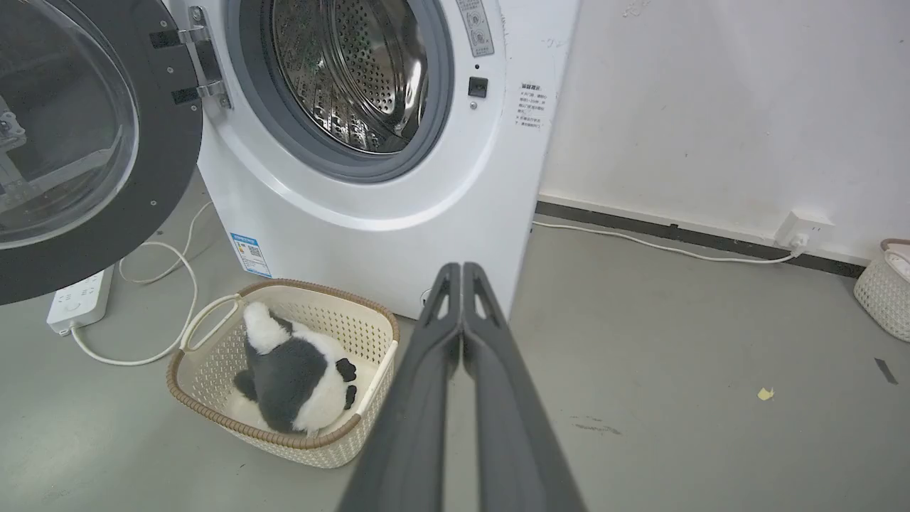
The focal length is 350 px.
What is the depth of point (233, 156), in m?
0.586
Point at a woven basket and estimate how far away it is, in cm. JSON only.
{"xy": [343, 315], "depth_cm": 61.2}
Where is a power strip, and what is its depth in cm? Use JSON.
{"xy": [80, 299], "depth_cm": 71.8}
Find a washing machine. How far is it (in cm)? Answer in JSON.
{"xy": [358, 111], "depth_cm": 78.3}
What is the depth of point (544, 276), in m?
0.873
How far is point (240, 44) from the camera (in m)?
0.481
